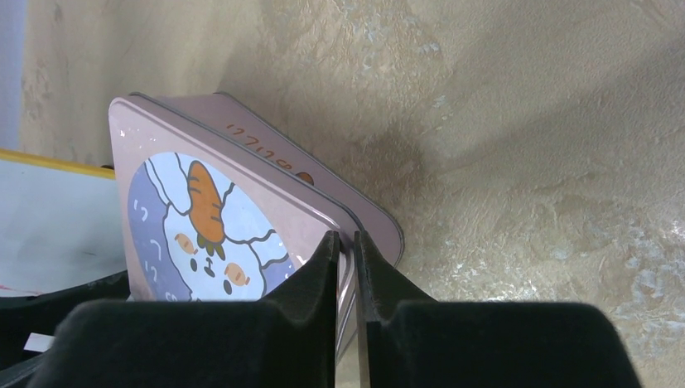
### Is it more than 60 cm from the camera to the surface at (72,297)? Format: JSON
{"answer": false}

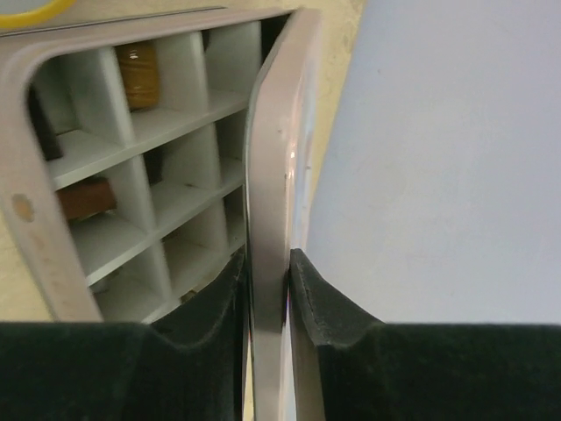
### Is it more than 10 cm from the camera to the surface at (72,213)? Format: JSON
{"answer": true}

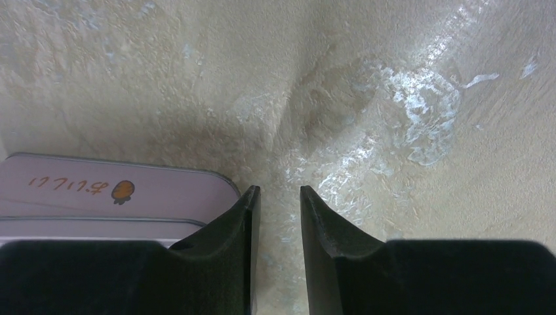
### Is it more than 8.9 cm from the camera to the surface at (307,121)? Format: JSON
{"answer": true}

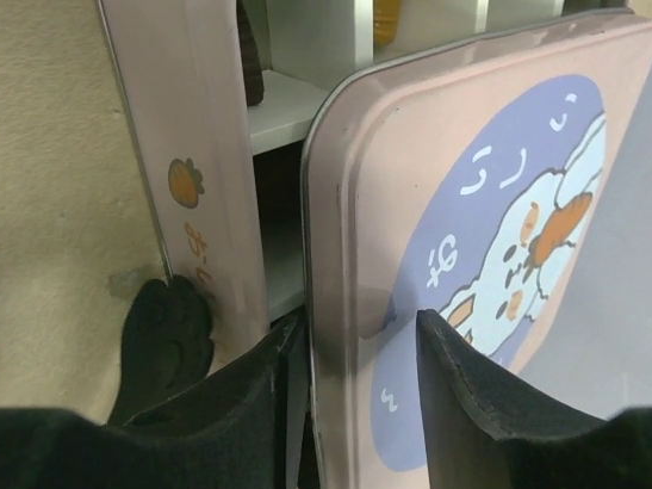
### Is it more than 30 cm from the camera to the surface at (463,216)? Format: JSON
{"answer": false}

